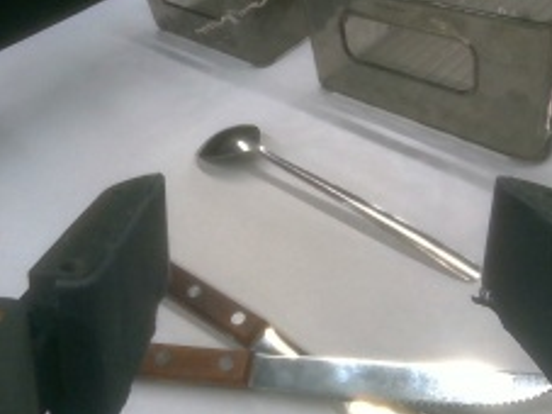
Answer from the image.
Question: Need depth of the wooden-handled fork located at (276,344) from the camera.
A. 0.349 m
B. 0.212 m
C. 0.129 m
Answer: B.

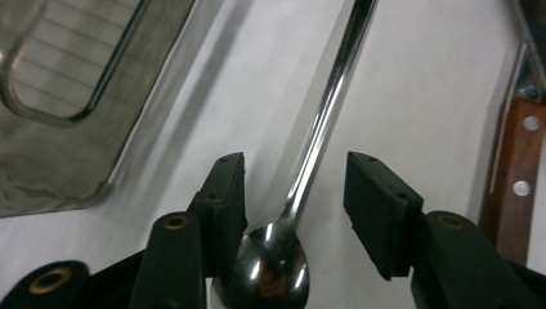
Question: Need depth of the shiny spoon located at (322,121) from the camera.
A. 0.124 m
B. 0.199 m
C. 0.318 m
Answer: A.

